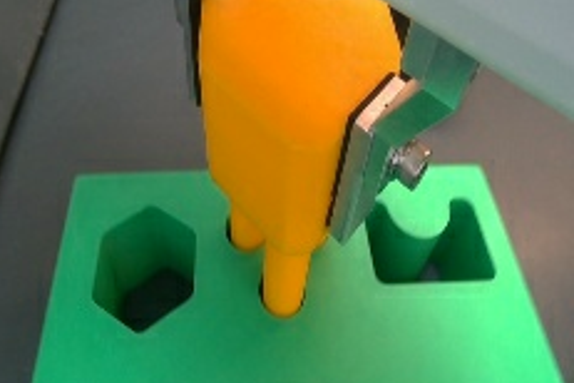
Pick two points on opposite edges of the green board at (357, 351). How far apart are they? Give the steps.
True span ≈ 22.9 cm
Opposite edges: (41, 351), (550, 351)
Span in the image = 550 - 41 = 509 px
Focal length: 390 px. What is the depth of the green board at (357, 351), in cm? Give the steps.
Distance = focal length × true span / span in the image = 390 × 22.9 / 509 = 17.5 cm
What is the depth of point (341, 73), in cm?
11.8
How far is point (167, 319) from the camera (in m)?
0.18
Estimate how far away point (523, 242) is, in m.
0.26
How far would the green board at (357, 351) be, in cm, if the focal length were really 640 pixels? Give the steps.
Distance = focal length × true span / span in the image = 640 × 22.9 / 509 = 28.8 cm
